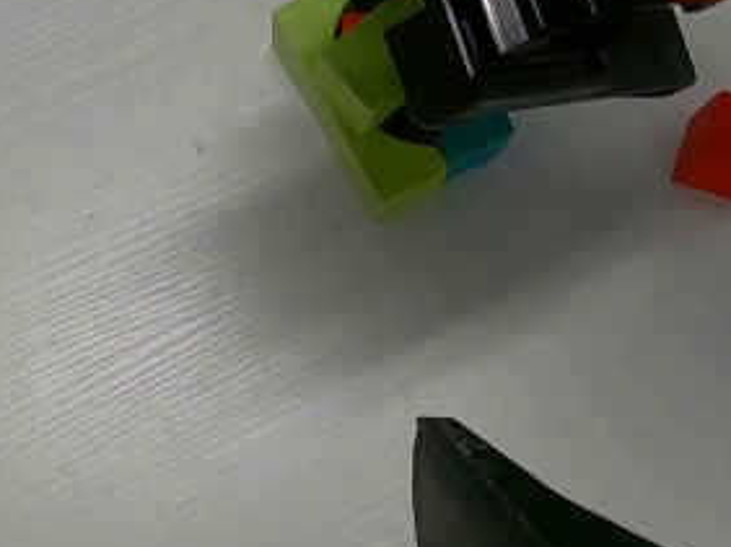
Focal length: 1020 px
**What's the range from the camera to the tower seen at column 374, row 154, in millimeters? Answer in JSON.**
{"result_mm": 334}

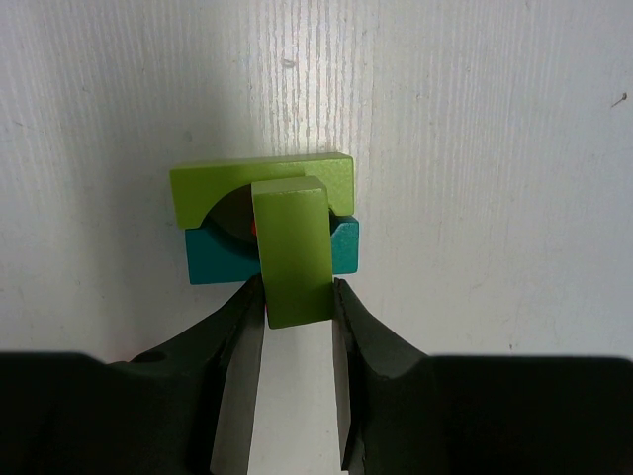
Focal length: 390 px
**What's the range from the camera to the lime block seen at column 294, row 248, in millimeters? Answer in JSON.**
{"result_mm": 134}

